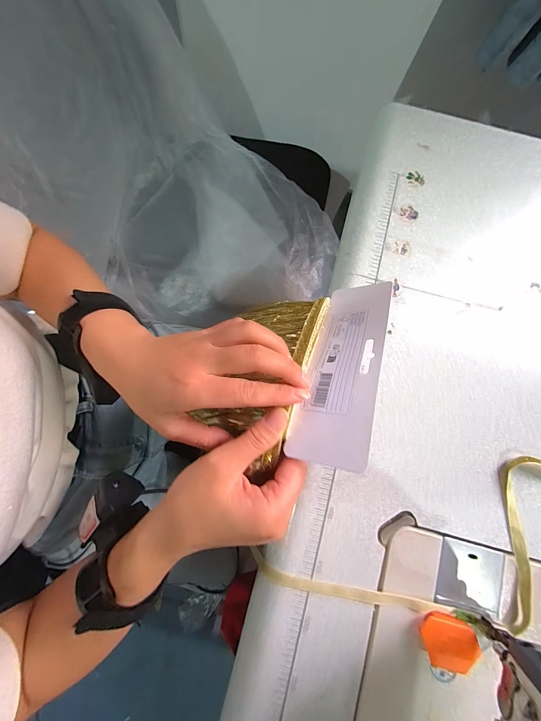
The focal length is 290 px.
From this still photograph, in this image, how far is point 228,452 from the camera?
0.18 m

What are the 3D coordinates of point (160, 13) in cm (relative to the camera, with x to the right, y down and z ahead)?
(-18.0, -56.6, 45.0)

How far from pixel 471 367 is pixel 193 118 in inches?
26.81

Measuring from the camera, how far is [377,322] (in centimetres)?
23.1

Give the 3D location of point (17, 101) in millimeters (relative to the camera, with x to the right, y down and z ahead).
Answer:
(-338, -346, 366)

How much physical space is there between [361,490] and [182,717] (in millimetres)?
1559

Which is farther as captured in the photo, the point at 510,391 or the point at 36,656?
the point at 510,391

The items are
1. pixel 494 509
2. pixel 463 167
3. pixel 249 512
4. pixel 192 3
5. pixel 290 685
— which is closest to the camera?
pixel 249 512

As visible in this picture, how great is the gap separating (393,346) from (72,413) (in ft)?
1.22

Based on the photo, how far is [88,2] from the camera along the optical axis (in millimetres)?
398

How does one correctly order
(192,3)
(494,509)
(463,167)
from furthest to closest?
1. (192,3)
2. (463,167)
3. (494,509)

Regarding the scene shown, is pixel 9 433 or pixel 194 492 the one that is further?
pixel 9 433

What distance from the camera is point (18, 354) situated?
0.719ft

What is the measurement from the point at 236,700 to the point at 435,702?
0.618 ft

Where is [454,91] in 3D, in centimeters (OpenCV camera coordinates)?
(39.6, -58.1, 61.9)

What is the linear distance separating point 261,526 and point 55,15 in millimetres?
687

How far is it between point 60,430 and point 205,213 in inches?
19.43

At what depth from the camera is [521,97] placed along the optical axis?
22.74 inches

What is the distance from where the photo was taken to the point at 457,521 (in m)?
0.31

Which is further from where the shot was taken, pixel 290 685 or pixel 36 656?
pixel 290 685

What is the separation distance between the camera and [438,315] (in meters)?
0.34

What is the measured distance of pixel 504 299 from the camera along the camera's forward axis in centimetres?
34.6

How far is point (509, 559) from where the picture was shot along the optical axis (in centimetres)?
31.0
